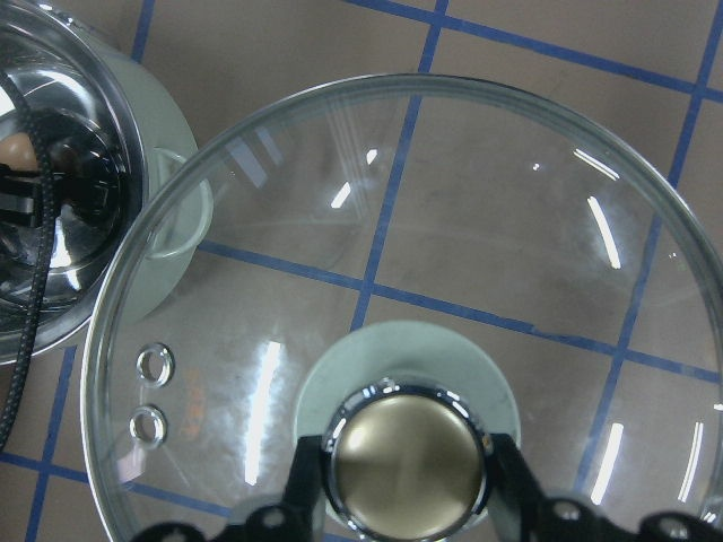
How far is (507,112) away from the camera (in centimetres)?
19.7

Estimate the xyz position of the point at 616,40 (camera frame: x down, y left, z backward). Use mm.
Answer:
(-195, -212, -446)

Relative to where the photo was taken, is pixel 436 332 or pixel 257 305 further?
pixel 257 305

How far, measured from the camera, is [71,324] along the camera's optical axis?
1.128ft

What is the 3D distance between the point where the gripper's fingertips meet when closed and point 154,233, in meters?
0.123

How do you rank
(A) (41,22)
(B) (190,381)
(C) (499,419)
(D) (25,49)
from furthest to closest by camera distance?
(D) (25,49) > (A) (41,22) > (B) (190,381) > (C) (499,419)

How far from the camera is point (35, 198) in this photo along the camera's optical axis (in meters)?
0.305

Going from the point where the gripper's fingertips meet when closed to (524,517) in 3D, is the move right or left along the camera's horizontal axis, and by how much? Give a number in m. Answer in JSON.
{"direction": "right", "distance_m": 0.024}

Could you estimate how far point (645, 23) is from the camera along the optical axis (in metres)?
0.444

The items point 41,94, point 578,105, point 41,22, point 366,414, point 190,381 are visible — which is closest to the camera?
point 366,414

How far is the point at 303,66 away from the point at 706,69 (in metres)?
0.347

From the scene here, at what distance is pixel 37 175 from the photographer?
1.125 feet

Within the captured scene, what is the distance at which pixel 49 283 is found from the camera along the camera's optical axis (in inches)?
16.68

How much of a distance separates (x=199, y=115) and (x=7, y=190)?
18.2cm

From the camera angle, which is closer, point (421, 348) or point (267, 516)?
point (267, 516)

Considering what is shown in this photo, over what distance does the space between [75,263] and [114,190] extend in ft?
0.226

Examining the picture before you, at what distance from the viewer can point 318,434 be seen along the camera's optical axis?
158 mm

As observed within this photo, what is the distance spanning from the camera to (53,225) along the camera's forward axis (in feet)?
1.081

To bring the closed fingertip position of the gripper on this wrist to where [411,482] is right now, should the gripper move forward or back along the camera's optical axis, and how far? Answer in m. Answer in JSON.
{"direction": "back", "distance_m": 0.025}

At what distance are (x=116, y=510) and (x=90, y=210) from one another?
0.976ft

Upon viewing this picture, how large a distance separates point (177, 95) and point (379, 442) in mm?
406

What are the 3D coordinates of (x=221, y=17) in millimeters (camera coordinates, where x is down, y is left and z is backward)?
(-214, 125, -445)

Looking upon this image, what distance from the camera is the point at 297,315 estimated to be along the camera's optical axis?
407 mm

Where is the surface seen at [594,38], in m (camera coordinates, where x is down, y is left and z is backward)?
(-0.196, -0.194, -0.446)

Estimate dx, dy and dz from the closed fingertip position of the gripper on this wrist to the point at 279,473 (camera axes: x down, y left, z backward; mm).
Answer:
(44, 56, -104)

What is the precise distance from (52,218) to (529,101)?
291 mm

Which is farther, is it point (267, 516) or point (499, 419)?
point (499, 419)
